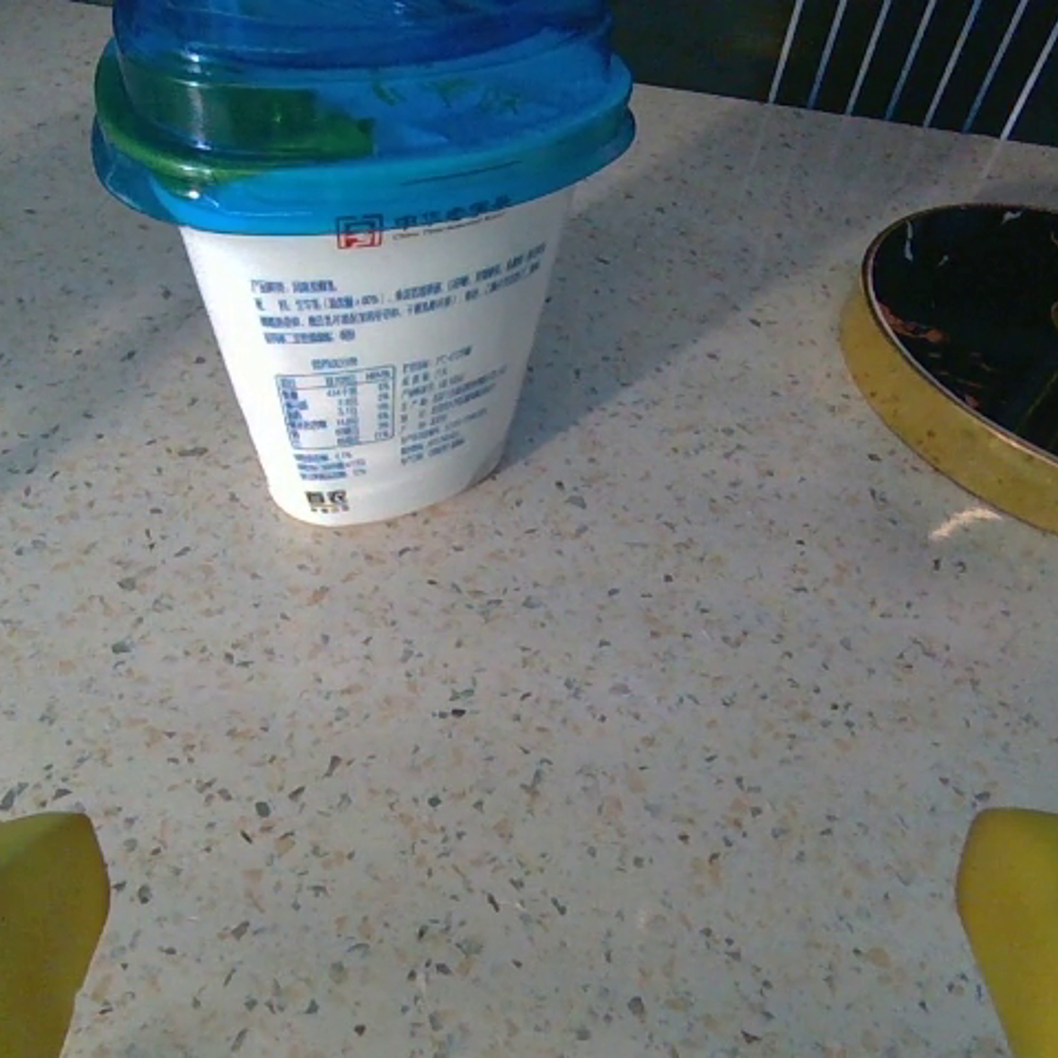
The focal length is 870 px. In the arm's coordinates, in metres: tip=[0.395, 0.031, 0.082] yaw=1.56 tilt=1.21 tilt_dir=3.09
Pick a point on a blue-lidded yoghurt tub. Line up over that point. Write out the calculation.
Blue-lidded yoghurt tub: at (371, 289)
Where the gripper would land: (486, 1027)
Offset right in the image: about -0.028 m
Offset up in the image: about 0.099 m
Image right, in the arm's axes = (cos(yaw), sin(yaw)) = (cos(1.56), sin(1.56)) = (0.011, 1.000)
Image up, in the arm's axes = (-sin(yaw), cos(yaw)) = (-1.000, 0.011)
Move = offset right * image right + offset up * image up = -0.028 * (0.011, 1.000) + 0.099 * (-1.000, 0.011) = (-0.099, -0.027) m
Goal = tip + move = (0.395, 0.031) + (-0.099, -0.027) = (0.296, 0.004) m
Length of the move = sqrt((-0.099)^2 + (-0.027)^2) = 0.103 m
Lined up before moving (within 0.02 m)? 0.103 >= 0.02, so no
